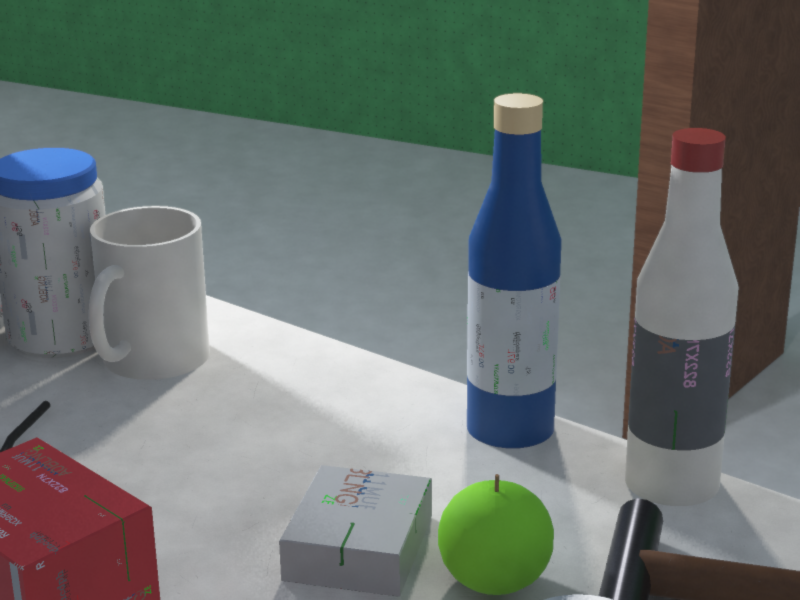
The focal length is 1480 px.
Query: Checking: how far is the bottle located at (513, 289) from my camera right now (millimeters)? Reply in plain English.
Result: The range from the camera to the bottle located at (513, 289) is 940 mm.
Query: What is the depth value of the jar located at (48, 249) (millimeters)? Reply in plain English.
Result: From the look of it, the jar located at (48, 249) is 1075 mm from the camera.
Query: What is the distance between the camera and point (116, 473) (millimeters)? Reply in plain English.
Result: From the look of it, point (116, 473) is 964 mm from the camera.
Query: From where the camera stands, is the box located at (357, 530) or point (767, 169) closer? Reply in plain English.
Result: Of the box located at (357, 530) and point (767, 169), nearest the camera position is the box located at (357, 530).
